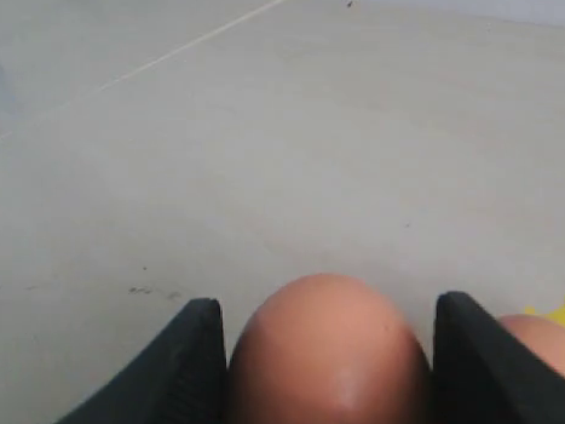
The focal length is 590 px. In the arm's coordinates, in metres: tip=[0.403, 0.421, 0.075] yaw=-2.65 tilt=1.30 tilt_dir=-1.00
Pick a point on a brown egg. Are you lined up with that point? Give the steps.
Brown egg: pixel (333, 377)
Spot straight below the gripper: (327, 340)
Error right in the picture ~ 0.004 m
Error up in the picture ~ -0.014 m
Picture right, in the arm's axes = (cos(yaw), sin(yaw)) = (cos(-2.65), sin(-2.65)) = (-0.882, -0.472)
Picture up, in the arm's axes = (-sin(yaw), cos(yaw)) = (0.472, -0.882)
Move = error right * picture right + error up * picture up = 0.004 * (-0.882, -0.472) + (-0.014) * (0.472, -0.882) = (-0.010, 0.010) m
Goal = tip + move = (0.403, 0.421) + (-0.010, 0.010) = (0.393, 0.431) m
Distance to move = sqrt((-0.010)**2 + 0.010**2) = 0.014 m
Lined up (within 0.02 m)? 0.014 < 0.02, so yes
